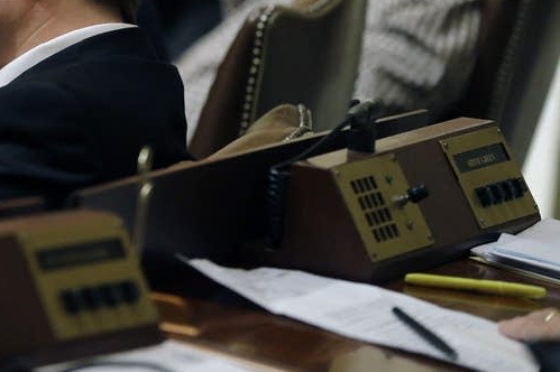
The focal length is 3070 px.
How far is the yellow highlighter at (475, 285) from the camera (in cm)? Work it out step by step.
Edge pixels: (404, 277), (547, 294)
Real span across the view ~ 15.1 cm
Span in the image = sqrt((547 - 404)**2 + (294 - 277)**2) = 144 px
Distance from the camera = focal length * real span / span in the image = 3070 * 15.1 / 144 = 321.9 cm
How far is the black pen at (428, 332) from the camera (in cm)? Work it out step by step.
Edge pixels: (391, 307), (458, 358)
Real span across the view ~ 7.8 cm
Span in the image = sqrt((458 - 391)**2 + (358 - 307)**2) = 84 px
Distance from the camera = focal length * real span / span in the image = 3070 * 7.8 / 84 = 285.1 cm
